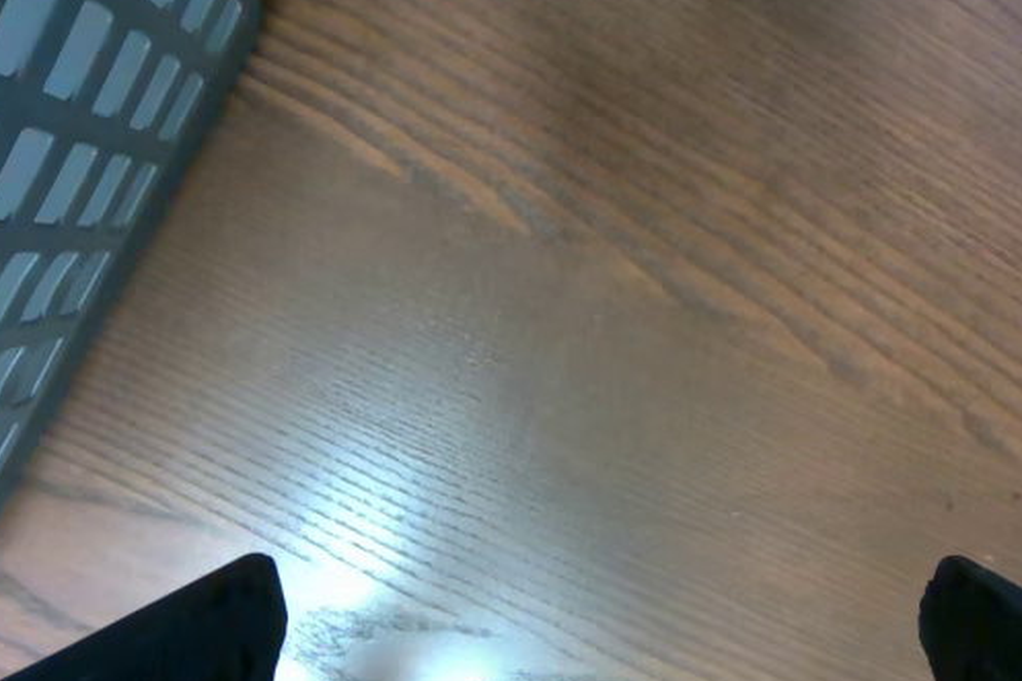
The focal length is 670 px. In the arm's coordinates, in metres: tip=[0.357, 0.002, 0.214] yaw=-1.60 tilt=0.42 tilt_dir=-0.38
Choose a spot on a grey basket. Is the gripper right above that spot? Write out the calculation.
Grey basket: at (87, 68)
Spot straight below the gripper: (527, 397)
Gap right in the picture ≈ -0.125 m
Gap up in the picture ≈ 0.105 m
Picture right, in the arm's axes = (cos(yaw), sin(yaw)) = (cos(-1.60), sin(-1.60)) = (-0.029, -1.000)
Picture up, in the arm's axes = (-sin(yaw), cos(yaw)) = (1.000, -0.029)
Move = gap right × picture right + gap up × picture up = -0.125 × (-0.029, -1.000) + 0.105 × (1.000, -0.029) = (0.109, 0.122) m
Goal = tip + move = (0.357, 0.002) + (0.109, 0.122) = (0.466, 0.124) m
Distance to move = √(0.109² + 0.122²) = 0.164 m
Lined up (within 0.02 m)? 0.164 ≥ 0.02, so no
